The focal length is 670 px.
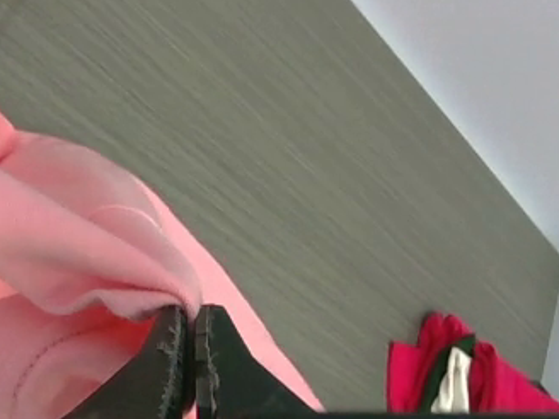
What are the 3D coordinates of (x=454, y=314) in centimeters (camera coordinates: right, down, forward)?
(20.8, 12.7, 82.4)

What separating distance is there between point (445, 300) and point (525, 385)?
129 millimetres

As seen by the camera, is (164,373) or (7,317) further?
(7,317)

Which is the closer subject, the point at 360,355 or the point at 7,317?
the point at 7,317

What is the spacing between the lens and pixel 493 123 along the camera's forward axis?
0.871m

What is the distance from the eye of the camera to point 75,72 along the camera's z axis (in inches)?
19.73

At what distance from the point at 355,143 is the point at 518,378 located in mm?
322

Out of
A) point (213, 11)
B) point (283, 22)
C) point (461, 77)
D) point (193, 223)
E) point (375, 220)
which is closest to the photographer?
point (193, 223)

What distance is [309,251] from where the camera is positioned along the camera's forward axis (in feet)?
2.159

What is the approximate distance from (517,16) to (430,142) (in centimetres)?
17.2

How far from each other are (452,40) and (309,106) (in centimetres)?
20.6

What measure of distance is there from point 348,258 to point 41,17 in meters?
0.378

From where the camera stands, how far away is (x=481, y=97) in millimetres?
840

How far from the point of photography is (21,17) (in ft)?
1.557

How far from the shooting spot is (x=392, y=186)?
76.7 cm

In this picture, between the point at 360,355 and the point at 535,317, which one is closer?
the point at 360,355

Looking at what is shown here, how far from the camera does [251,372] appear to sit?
10.1 centimetres

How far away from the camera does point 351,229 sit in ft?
2.323

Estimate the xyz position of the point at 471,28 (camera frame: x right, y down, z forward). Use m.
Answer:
(0.205, -0.195, 0.754)

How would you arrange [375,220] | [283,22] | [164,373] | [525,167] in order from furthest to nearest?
[525,167], [375,220], [283,22], [164,373]

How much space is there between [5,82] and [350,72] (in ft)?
1.277

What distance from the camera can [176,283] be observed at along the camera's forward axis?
157mm

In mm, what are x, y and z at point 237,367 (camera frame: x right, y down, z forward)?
(-7, 25, 103)
